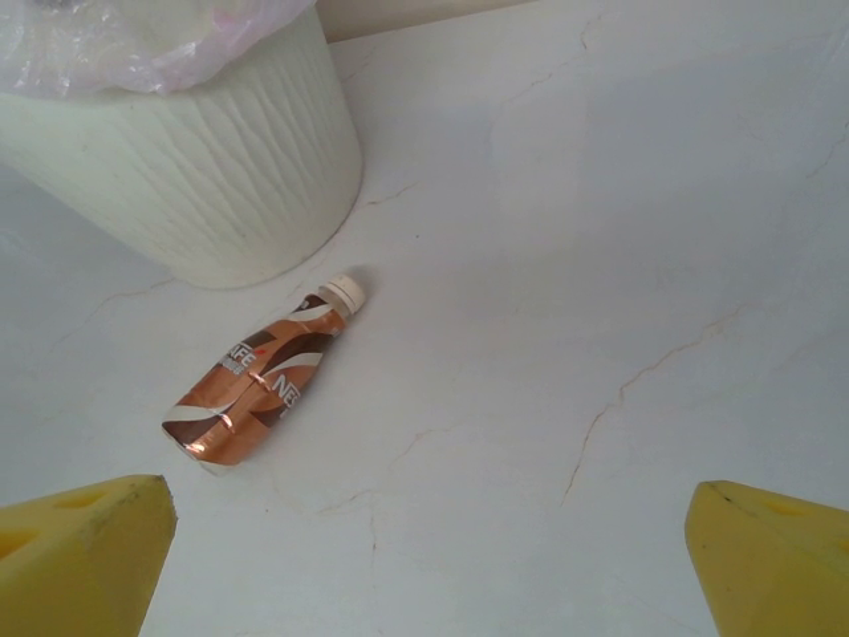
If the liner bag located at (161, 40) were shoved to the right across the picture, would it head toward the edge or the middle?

The middle

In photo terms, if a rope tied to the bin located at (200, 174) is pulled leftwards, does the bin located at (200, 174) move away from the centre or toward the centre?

Away from the centre

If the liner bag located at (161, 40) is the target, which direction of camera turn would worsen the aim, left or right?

Right

